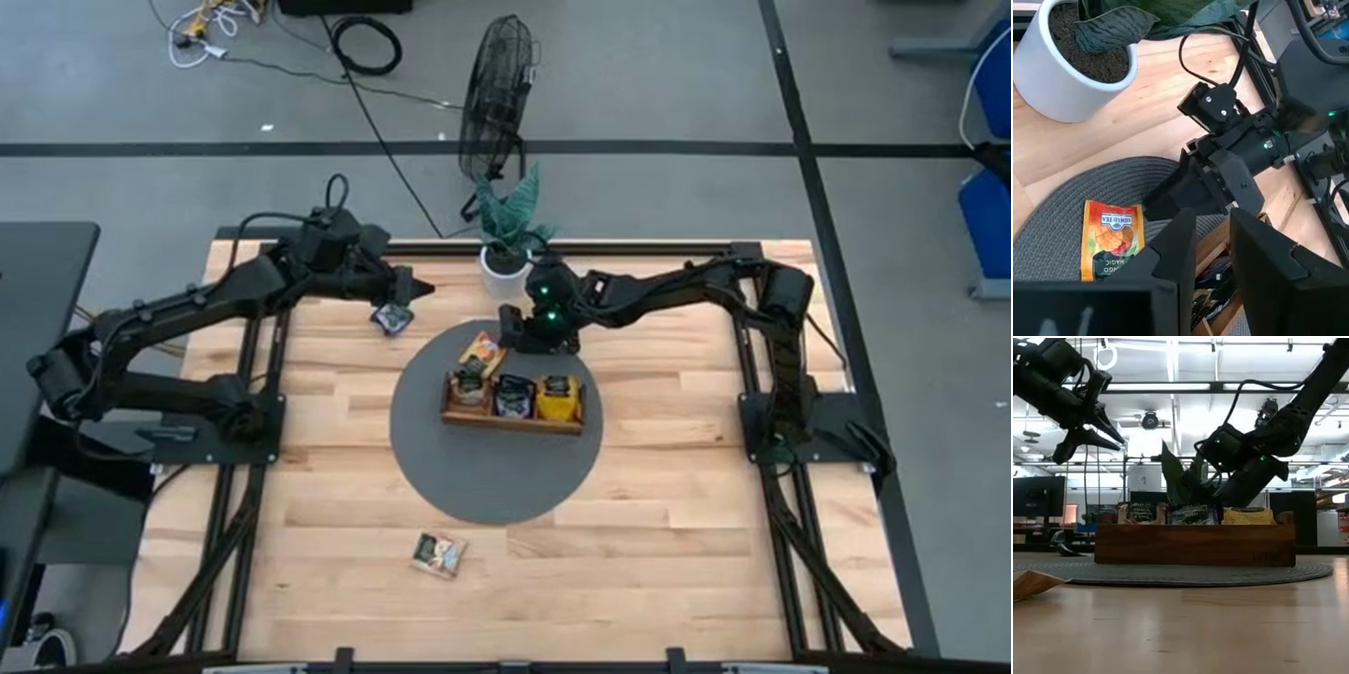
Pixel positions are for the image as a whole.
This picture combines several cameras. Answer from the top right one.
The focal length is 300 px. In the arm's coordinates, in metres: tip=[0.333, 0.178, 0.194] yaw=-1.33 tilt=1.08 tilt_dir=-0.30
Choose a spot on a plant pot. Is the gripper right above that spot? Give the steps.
Plant pot: pixel (1071, 64)
Going straight down, the gripper lands at: (1025, 284)
Gap right in the image ≈ -0.028 m, after correcting for the viewing angle (in raw pixels, the point is right of the landing spot)
Gap up in the image ≈ 0.158 m
Image right, in the arm's axes = (cos(yaw), sin(yaw)) = (cos(-1.33), sin(-1.33)) = (0.238, -0.971)
Image up, in the arm's axes = (-sin(yaw), cos(yaw)) = (0.971, 0.238)
Move = gap right × image right + gap up × image up = -0.028 × (0.238, -0.971) + 0.158 × (0.971, 0.238) = (0.147, 0.065) m
Target = tip + move = (0.333, 0.178) + (0.147, 0.065) = (0.480, 0.243) m
Length of the move = √(0.147² + 0.065²) = 0.161 m
Lined up (within 0.02 m)? 0.161 ≥ 0.02, so no
